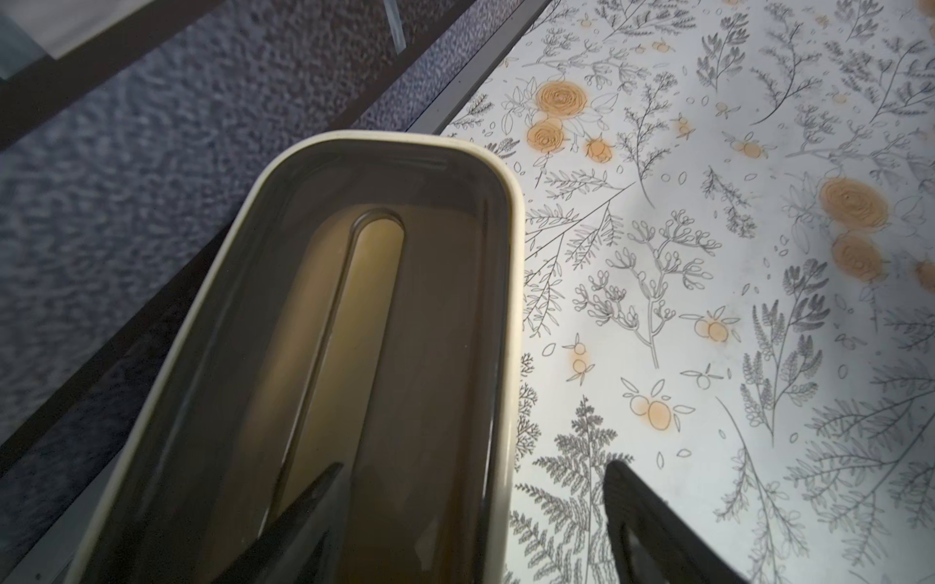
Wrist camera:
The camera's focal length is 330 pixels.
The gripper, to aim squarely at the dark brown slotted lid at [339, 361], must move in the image up.
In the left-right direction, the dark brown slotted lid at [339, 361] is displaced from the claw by two inches to the left.
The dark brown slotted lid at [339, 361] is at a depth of five inches.
